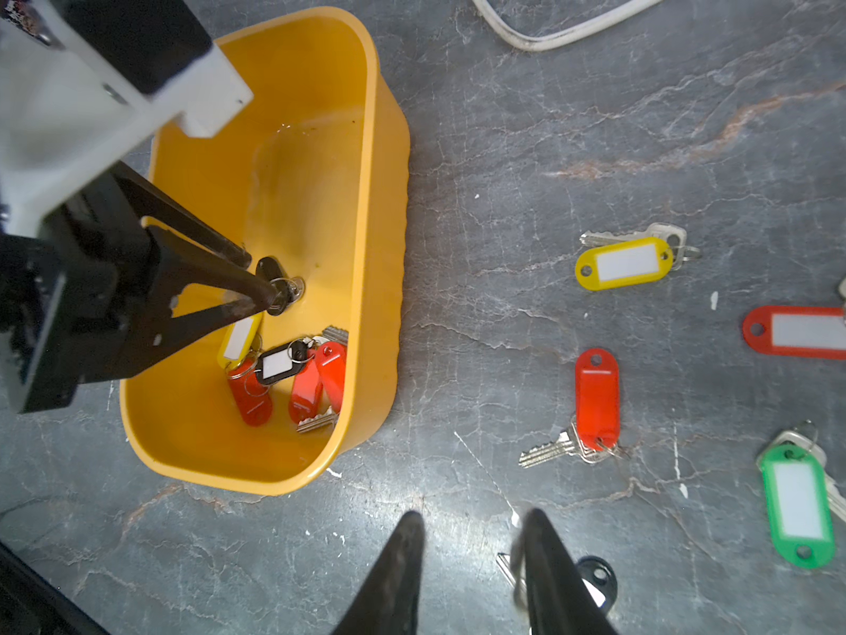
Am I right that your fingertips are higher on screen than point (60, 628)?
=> Yes.
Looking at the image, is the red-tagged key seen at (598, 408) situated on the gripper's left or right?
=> right
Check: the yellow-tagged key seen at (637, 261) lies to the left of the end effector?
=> No.
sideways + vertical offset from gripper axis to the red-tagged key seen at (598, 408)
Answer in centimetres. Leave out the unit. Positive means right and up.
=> [6.4, -3.7]
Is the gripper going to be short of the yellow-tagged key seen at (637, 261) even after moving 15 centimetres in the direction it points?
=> No.
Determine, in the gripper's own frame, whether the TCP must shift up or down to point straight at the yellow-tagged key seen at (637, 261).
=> up
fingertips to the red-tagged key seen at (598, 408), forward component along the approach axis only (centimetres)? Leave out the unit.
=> 8.6
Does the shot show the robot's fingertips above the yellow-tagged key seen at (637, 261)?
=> No.
